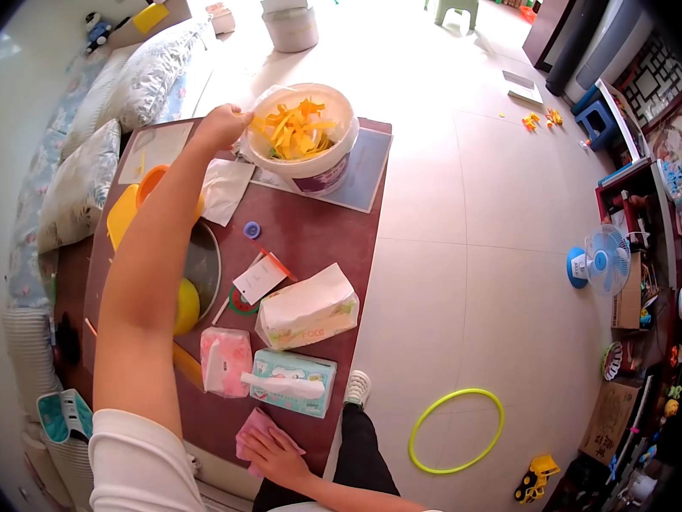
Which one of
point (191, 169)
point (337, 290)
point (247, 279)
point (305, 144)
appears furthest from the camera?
point (247, 279)

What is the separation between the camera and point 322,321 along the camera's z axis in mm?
400

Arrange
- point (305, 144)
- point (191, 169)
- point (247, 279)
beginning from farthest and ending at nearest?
point (247, 279)
point (305, 144)
point (191, 169)

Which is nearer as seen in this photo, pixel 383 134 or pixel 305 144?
pixel 305 144

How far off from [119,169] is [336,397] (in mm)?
854

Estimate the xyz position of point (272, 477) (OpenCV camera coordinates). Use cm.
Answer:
(-12.0, 40.2, 33.9)

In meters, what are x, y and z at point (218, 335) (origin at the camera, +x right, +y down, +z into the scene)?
(-0.214, 0.138, 0.409)

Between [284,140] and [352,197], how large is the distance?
176 mm

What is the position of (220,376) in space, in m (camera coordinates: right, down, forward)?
(-0.212, 0.213, 0.396)

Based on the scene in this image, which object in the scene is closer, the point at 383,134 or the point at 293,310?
the point at 293,310

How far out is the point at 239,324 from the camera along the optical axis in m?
0.45

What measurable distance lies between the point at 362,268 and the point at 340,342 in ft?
0.43

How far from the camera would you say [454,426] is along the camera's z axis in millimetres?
1010

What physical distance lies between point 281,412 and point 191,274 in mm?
326

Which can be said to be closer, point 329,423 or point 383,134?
point 329,423

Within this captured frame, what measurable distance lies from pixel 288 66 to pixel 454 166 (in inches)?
42.55

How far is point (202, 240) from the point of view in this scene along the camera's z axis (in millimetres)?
481

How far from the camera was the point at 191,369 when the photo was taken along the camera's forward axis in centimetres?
44.7

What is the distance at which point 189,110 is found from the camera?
1233 mm

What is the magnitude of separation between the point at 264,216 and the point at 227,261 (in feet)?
0.37

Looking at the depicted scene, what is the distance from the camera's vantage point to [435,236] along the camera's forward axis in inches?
45.18

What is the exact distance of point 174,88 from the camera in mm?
1018

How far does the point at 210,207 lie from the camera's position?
48.4 cm
